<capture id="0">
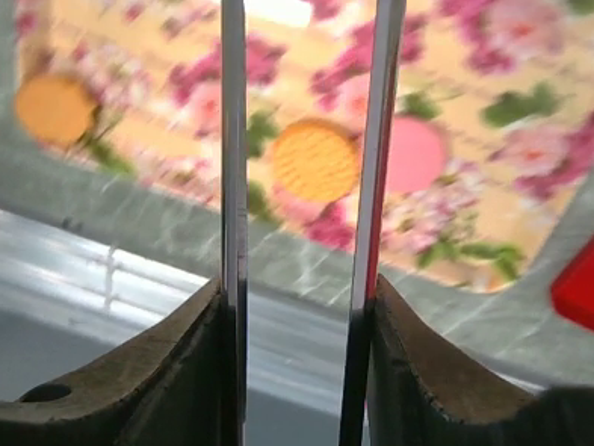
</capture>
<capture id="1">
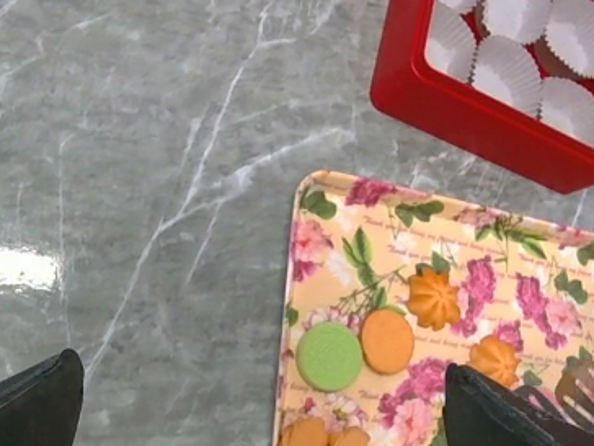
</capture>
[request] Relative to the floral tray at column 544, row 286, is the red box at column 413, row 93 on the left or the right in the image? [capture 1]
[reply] left
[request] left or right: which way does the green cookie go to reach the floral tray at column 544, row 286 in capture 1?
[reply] right
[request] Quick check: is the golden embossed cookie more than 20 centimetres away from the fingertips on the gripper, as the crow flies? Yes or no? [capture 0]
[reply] no
